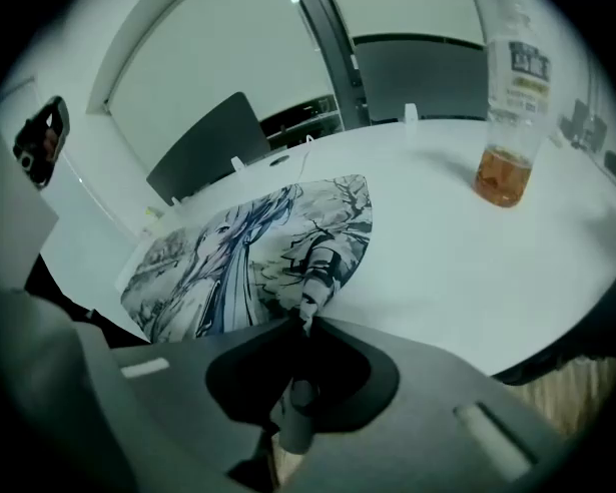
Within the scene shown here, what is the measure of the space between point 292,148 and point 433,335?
0.568 m

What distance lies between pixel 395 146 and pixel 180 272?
0.476m

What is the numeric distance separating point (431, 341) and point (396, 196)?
0.154 metres

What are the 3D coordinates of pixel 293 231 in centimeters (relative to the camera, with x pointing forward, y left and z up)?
(16.8, 1.6, 1.6)

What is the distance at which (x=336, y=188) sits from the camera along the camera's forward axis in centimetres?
20.9

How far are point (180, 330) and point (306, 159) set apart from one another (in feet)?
1.315

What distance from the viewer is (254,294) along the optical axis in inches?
5.27

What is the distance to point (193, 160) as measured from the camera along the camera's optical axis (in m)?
0.511

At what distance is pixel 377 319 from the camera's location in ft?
0.312

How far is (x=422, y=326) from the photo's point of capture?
0.081 meters

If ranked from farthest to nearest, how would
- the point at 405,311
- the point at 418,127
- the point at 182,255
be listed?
1. the point at 418,127
2. the point at 182,255
3. the point at 405,311

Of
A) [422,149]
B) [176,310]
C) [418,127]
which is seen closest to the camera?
[176,310]

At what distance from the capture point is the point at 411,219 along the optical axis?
0.444 ft

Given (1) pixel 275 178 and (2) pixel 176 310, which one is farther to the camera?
(1) pixel 275 178

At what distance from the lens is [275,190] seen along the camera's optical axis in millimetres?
273

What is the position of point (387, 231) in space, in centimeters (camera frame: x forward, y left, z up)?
(13.7, -7.7, 1.4)

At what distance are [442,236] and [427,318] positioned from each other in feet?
0.252

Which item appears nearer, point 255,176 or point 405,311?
point 405,311

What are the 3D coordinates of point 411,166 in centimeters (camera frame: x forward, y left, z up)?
(19.0, -15.9, 12.2)

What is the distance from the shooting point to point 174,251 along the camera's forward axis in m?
0.301

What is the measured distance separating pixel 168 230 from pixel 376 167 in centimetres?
69.0

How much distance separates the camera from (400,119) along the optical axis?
0.338 m

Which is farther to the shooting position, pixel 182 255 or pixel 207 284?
pixel 182 255
